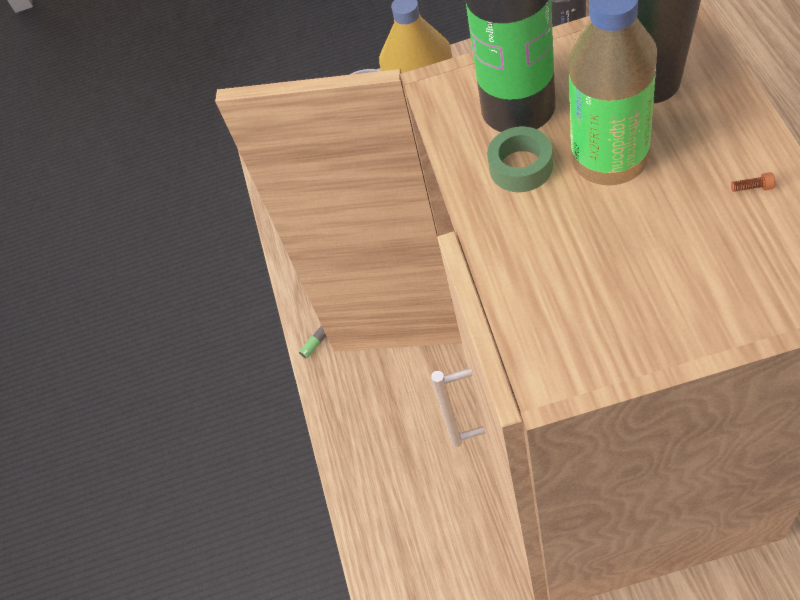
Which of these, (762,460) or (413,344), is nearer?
(762,460)

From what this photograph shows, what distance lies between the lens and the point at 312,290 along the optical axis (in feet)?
3.59

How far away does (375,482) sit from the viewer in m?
1.12

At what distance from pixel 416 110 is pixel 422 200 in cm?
17.2

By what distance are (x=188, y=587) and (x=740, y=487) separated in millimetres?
1478

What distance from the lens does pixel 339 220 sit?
979 millimetres

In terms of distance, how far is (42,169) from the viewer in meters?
2.76

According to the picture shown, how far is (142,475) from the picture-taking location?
2.18 meters

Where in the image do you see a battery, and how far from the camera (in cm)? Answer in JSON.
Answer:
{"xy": [312, 343], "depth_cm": 121.7}

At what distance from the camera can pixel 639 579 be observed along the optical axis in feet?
3.27

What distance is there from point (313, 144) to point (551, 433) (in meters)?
0.38

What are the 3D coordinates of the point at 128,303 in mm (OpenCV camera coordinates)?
(-699, 9, 2449)

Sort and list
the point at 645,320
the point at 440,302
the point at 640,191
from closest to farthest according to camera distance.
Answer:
the point at 645,320
the point at 640,191
the point at 440,302

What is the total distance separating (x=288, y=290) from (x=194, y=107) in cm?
166.3

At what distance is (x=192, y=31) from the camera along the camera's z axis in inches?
116.81

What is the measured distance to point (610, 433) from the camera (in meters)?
0.66

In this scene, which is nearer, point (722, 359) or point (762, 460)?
point (722, 359)

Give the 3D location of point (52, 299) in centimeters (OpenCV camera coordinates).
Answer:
(-91.2, -0.1, 249.8)
